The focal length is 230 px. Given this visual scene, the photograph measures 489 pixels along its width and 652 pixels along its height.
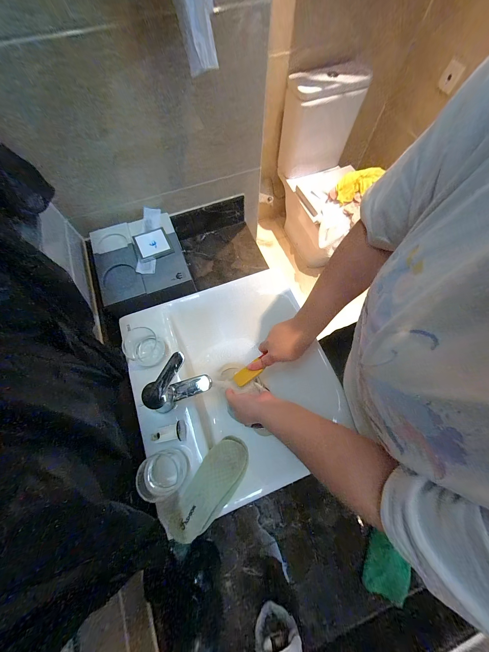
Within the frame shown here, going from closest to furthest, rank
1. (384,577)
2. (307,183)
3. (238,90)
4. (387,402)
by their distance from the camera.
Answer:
(387,402)
(384,577)
(238,90)
(307,183)

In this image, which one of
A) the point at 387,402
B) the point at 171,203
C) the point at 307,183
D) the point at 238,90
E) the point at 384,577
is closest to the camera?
the point at 387,402

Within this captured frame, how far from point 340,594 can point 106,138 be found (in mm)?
1092

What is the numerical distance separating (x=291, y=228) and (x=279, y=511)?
175.7 cm

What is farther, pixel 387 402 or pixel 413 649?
pixel 413 649

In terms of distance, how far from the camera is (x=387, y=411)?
241 mm

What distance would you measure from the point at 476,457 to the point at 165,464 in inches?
17.28

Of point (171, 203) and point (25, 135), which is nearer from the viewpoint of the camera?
point (25, 135)

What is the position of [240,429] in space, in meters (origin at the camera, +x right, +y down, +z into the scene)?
(-0.010, 0.244, 0.534)

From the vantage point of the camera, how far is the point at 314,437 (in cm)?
35.8

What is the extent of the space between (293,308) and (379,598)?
24.90 inches

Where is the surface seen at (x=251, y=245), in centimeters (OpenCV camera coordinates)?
(2.4, -29.3, 82.7)

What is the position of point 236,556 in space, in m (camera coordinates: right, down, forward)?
(-0.019, 0.517, 0.510)

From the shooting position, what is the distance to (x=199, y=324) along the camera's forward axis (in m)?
0.607

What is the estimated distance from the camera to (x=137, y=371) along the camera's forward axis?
501 mm

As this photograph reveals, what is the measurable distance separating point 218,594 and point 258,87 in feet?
3.737

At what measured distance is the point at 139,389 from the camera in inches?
19.40

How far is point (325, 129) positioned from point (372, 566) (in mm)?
2081

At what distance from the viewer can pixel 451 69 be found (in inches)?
40.65

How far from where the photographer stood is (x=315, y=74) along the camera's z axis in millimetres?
1073

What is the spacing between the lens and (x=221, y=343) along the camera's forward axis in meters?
0.615

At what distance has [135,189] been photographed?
621 mm

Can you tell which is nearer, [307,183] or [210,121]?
[210,121]
